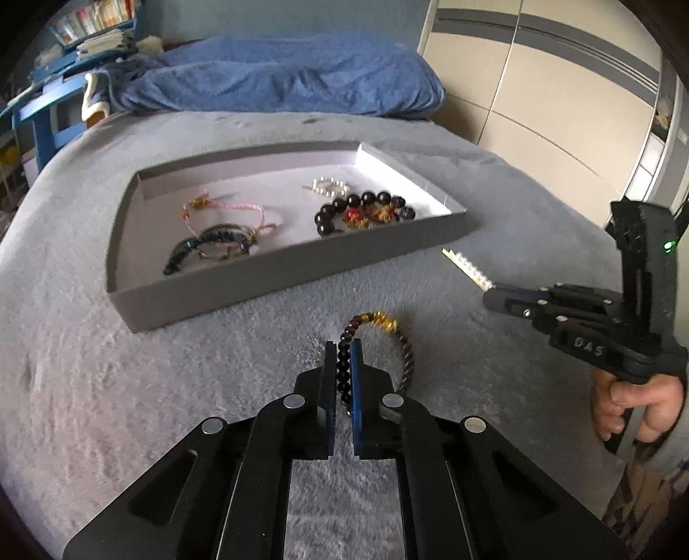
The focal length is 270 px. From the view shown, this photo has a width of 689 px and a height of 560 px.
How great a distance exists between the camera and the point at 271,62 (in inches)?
26.32

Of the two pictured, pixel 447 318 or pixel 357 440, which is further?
pixel 447 318

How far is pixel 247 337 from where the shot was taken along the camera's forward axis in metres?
0.139

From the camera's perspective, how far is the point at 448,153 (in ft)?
1.885

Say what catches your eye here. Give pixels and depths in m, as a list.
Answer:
- blue blanket (275, 77): 0.670 m
- shallow grey tray (275, 282): 0.158 m

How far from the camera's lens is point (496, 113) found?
108.2cm

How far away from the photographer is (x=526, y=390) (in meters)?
0.139

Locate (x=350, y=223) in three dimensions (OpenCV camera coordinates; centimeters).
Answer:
(0.5, -5.5, 23.2)

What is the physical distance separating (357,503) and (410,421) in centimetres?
6.0

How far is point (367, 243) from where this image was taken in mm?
178

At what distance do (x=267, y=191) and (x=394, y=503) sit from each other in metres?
0.278

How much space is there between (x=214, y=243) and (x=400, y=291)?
0.143m

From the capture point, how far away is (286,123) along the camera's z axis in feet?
1.632

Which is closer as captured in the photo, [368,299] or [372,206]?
[368,299]

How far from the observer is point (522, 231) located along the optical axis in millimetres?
320

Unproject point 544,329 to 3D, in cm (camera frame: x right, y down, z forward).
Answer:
(13.1, 2.9, 13.6)

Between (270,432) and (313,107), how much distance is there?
0.956 m
